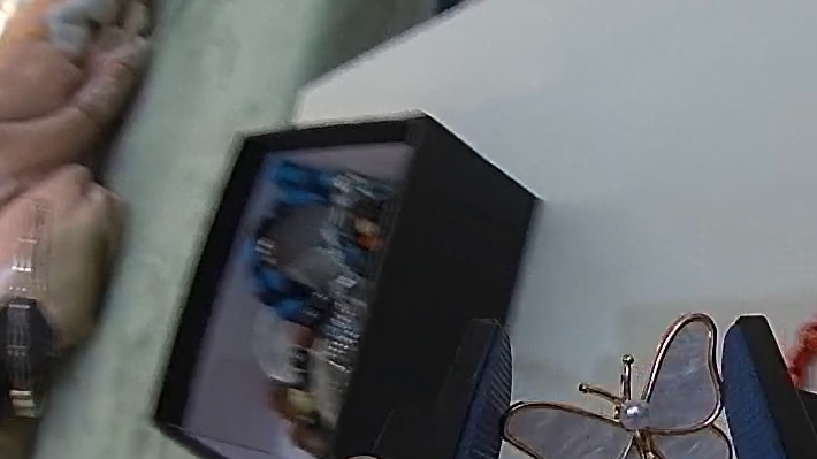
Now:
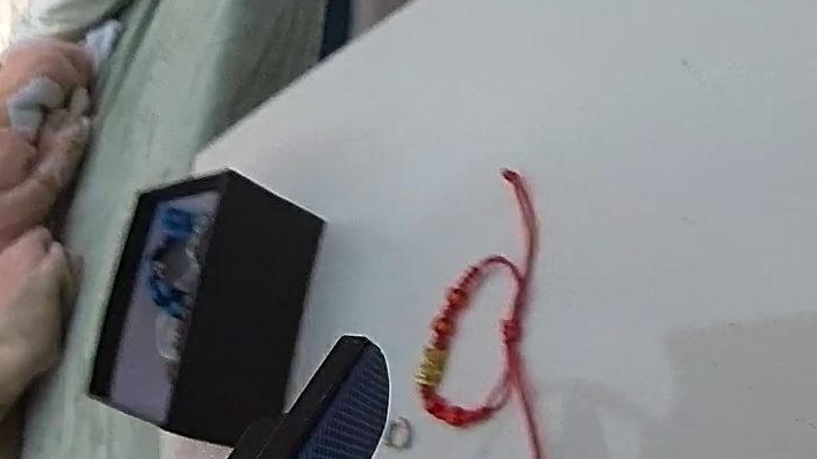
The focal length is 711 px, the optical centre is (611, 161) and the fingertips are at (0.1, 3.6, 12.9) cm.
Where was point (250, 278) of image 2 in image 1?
[440, 279]
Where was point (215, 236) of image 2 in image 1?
[407, 203]
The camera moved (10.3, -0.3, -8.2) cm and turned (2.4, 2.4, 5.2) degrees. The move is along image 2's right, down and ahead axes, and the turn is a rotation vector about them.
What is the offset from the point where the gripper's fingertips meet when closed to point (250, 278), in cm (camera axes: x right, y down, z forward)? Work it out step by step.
In image 1: (440, 279)
Lens distortion: too large to triangulate
Estimated depth: about 27.1 cm
Right of the camera: about -15.3 cm
Down from the camera: about 5.0 cm
From the fingertips = (right, down, depth) - fingertips = (-15.3, 5.0, 27.1) - (0.1, 3.6, 12.9) = (-15.4, 1.4, 14.2) cm
Would closing now pinch that exact spot? no
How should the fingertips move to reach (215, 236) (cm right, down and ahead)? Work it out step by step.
In image 1: (407, 203)
Lens distortion: too large to triangulate
Estimated depth: about 26.0 cm
Right of the camera: about -16.4 cm
Down from the camera: about 3.1 cm
From the fingertips = (right, down, depth) - fingertips = (-16.4, 3.1, 26.0) - (0.1, 3.6, 12.9) = (-16.5, -0.5, 13.1) cm
Would closing now pinch that exact spot? no
